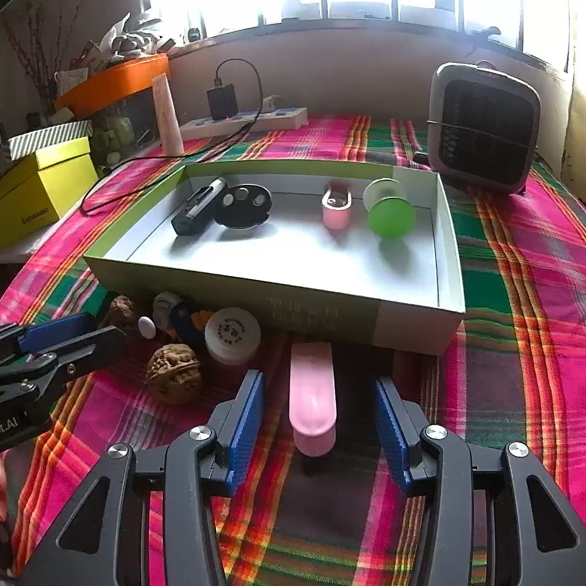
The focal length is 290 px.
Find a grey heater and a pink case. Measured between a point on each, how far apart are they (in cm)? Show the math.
Grey heater: pixel (483, 128), depth ≈ 20.2 cm
Pink case: pixel (312, 394), depth ≈ 10.6 cm
Difference in the image plane ≈ 26.2 cm
Depth difference = 20.2 - 10.6 = 9.6 cm
Distance = √(difference in the image plane² + depth difference²) = √(26.2² + 9.6²) = 27.9 cm
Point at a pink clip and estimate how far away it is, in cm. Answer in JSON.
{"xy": [337, 207], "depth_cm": 20.0}
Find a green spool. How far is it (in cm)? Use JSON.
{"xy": [389, 212], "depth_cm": 17.9}
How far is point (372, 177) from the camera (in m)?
0.215
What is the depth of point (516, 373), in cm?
12.4
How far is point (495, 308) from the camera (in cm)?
15.3
